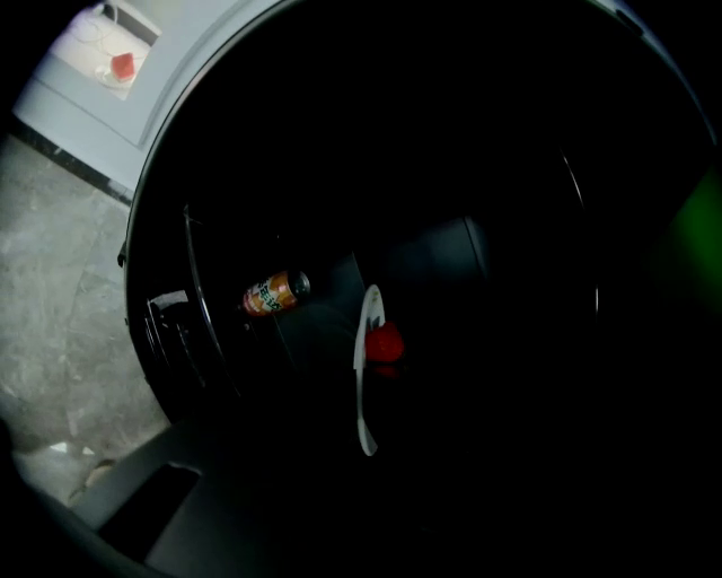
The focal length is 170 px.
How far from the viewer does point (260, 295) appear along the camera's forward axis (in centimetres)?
26.2

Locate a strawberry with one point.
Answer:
(385, 342)

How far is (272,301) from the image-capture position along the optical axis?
258 mm

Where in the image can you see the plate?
[362, 348]

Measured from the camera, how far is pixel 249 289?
0.890ft

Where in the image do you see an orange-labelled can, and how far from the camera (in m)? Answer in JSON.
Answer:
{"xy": [274, 294], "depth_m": 0.254}

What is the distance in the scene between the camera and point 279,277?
0.254 meters

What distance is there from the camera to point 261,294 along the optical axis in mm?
261
